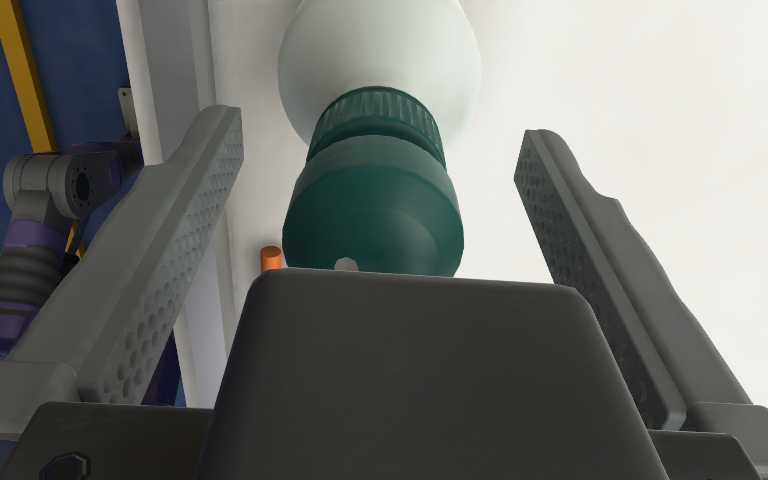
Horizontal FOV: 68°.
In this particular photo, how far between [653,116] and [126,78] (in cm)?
115.4

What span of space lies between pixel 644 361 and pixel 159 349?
84 mm

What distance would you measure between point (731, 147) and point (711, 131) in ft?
0.052

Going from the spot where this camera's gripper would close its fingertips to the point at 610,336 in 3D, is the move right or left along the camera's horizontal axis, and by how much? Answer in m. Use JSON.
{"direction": "right", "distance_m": 0.041}

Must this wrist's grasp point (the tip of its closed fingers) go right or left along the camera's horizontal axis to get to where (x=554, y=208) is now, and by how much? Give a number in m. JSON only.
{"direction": "right", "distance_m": 0.041}

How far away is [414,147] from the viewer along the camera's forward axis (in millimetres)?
106

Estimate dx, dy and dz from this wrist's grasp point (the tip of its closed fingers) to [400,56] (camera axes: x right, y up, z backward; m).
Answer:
(0.005, 0.021, 0.015)

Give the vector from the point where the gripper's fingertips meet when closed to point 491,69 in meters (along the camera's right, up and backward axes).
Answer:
(0.052, 0.053, -0.104)

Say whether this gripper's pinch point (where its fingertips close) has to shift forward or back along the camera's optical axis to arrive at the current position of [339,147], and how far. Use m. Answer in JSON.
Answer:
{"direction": "back", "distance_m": 0.062}

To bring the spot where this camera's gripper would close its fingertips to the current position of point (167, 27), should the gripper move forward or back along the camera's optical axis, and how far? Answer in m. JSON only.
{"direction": "forward", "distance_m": 0.067}

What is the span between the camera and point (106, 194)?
950 millimetres

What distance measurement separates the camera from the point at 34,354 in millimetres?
80

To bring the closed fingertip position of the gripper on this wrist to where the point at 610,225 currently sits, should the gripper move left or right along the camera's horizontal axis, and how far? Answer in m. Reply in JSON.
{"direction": "right", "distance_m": 0.049}

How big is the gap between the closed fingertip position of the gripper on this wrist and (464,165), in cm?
14.0

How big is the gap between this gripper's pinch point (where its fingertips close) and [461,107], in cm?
2.7

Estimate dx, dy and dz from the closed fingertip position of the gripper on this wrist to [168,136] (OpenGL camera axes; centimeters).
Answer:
(-9.9, 2.0, -9.5)

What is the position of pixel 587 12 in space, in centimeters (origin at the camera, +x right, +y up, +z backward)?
(9.2, 10.3, -25.6)

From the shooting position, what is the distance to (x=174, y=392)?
2.603 feet

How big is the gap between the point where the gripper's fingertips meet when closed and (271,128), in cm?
13.8

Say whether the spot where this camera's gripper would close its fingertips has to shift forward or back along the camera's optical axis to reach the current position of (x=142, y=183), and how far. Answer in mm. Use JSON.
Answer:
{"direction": "back", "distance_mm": 46}
